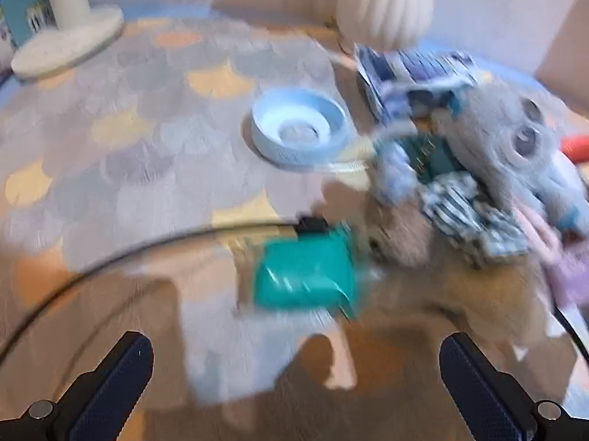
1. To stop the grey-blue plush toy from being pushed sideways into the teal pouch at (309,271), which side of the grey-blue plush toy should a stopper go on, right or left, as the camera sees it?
left
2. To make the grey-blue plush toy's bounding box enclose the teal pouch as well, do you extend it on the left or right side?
left
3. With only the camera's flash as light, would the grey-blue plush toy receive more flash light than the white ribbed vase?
yes
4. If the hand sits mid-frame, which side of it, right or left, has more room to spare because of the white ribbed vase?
left
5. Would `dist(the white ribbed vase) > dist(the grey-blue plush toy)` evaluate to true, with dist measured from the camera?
yes
